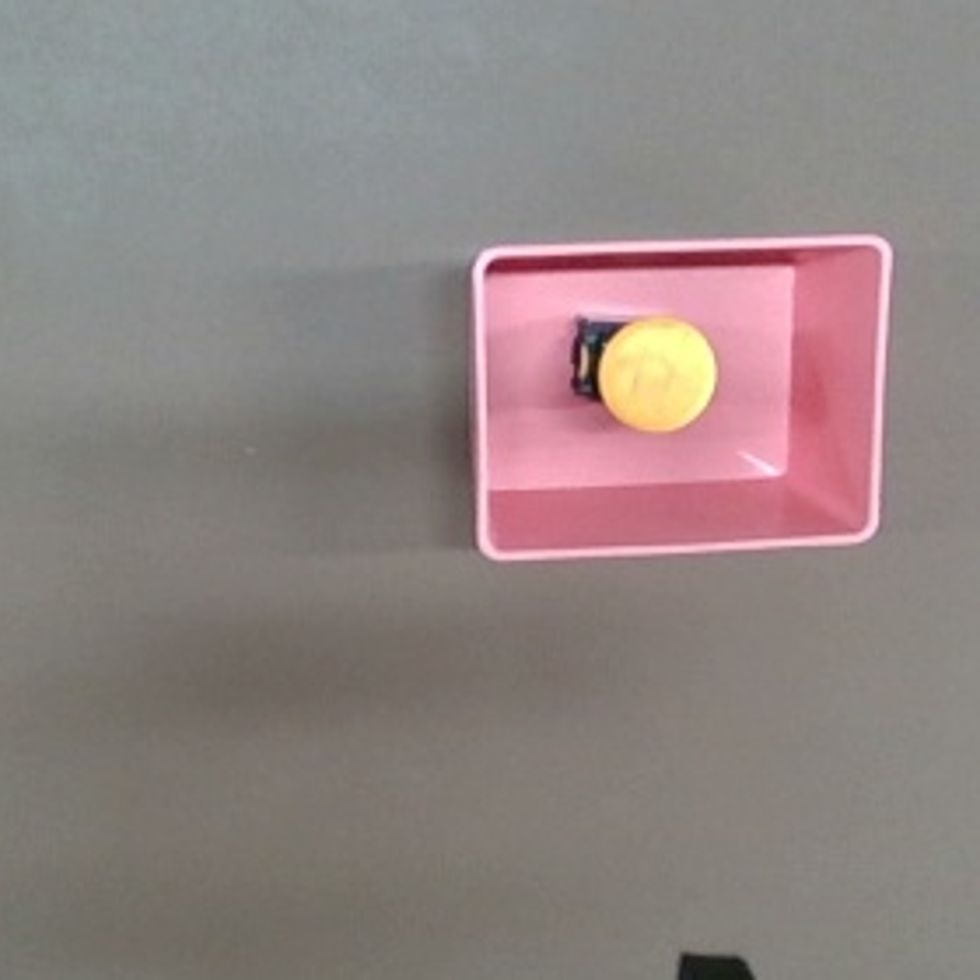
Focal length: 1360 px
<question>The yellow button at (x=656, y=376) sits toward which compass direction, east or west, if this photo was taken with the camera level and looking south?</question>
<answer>west</answer>
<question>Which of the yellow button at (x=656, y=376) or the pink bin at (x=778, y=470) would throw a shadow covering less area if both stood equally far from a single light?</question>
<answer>the yellow button</answer>
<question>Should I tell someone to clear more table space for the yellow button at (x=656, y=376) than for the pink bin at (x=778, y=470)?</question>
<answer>no</answer>
